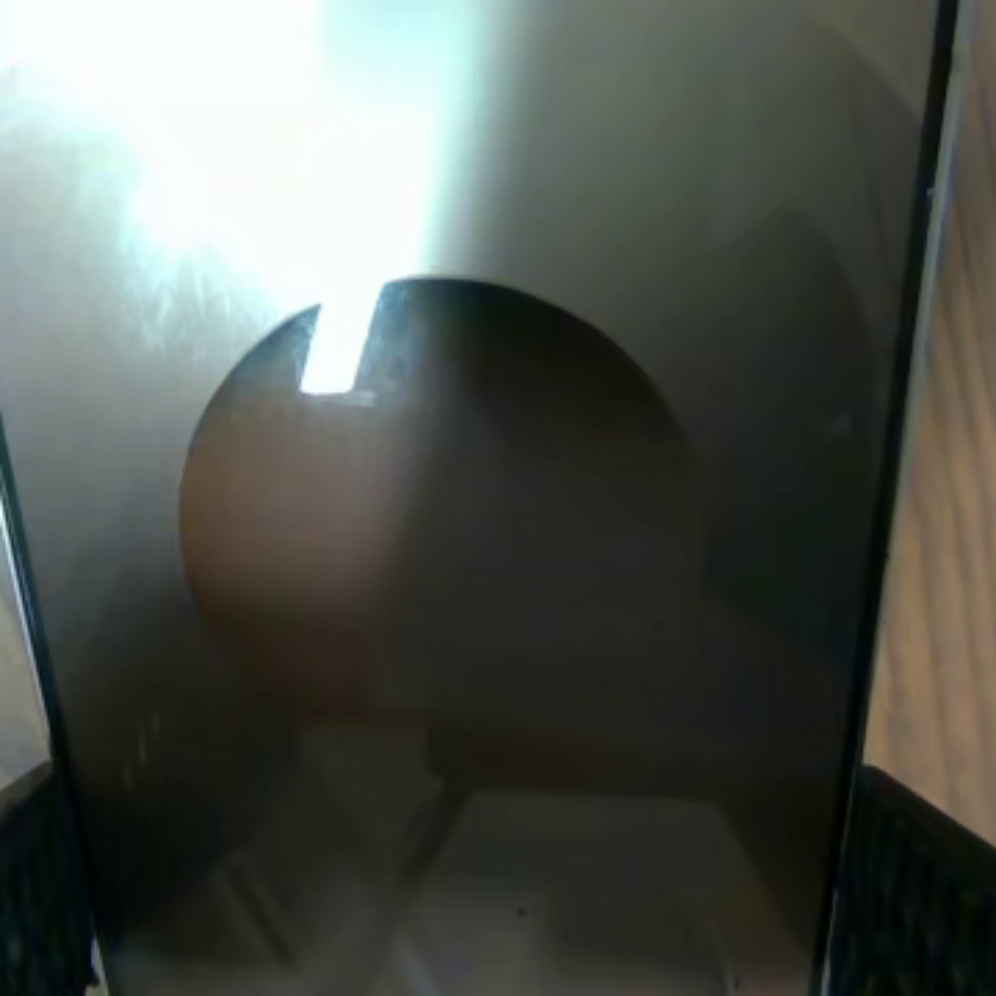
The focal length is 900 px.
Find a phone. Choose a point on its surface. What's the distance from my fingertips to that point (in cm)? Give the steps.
Where the fingertips would meet: at (471, 817), depth ≈ 9.5 cm
Phone: at (438, 278), depth ≈ 7.1 cm
Ahead = object depth − fingertip depth = 7.1 − 9.5 = -2.4 cm
Right of the fingertips ≈ -0.2 cm
Down from the fingertips ≈ -5.1 cm
Straight-line distance = √(ahead² + right² + down²) = √((-2.4)² + (-0.2)² + (-5.1)²) = 5.6 cm
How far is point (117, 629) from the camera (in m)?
0.083
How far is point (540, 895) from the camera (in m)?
0.089
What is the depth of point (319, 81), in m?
0.067
